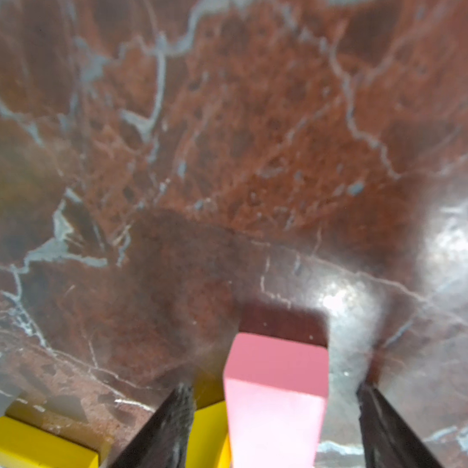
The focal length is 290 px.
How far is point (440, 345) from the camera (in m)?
0.078
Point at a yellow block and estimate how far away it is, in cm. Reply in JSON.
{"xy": [18, 446], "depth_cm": 15.9}
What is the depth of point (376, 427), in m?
0.079
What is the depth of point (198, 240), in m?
0.075
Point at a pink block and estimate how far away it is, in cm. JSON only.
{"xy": [275, 374], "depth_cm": 8.1}
